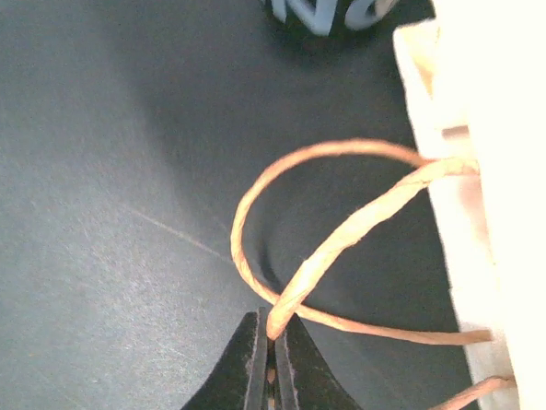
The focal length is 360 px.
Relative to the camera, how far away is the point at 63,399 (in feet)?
0.516

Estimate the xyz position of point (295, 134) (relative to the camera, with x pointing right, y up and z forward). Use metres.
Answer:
(0.010, 0.033, 0.171)

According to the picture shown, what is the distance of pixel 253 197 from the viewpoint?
166 mm

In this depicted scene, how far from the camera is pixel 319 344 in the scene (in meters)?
0.160

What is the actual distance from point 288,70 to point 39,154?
12.9cm

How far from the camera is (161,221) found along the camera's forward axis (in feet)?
0.547

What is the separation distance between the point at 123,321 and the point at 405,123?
0.524 feet

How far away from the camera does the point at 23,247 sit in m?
0.166

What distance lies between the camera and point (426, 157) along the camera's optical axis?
165 mm

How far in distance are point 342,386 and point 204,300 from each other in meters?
0.071

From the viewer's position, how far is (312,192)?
0.551 ft

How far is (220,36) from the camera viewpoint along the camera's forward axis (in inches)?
6.99

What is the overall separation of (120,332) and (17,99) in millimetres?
126

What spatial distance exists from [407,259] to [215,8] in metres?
0.153

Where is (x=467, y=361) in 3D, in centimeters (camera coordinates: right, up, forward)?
(8.5, -6.8, 15.9)

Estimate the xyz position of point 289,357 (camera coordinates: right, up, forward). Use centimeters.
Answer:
(0.3, -2.9, 6.9)

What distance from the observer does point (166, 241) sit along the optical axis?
6.52 inches

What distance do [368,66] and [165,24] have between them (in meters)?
0.104
